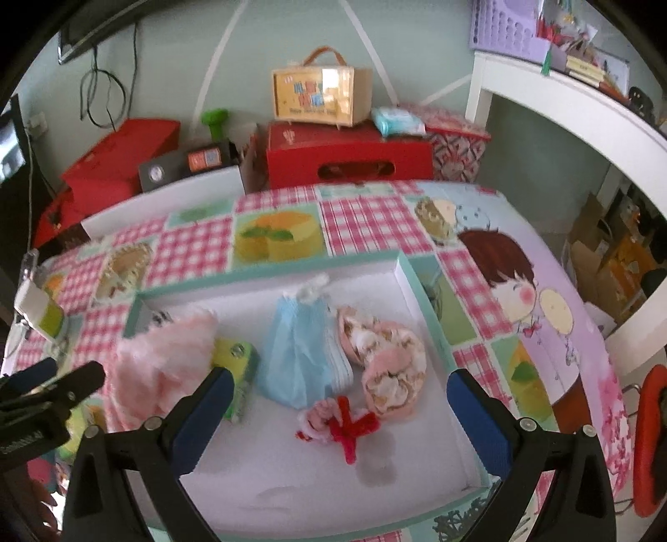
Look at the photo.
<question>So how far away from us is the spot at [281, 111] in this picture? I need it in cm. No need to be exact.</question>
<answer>48 centimetres</answer>
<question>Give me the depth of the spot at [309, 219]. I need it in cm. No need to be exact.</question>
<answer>33 centimetres</answer>
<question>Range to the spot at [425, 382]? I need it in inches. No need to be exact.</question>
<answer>8 inches</answer>
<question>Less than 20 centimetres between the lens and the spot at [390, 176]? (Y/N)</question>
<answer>N</answer>
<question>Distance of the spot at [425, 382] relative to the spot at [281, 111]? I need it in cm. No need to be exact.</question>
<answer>61 centimetres</answer>
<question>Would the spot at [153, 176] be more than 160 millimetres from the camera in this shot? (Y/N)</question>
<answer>Y</answer>
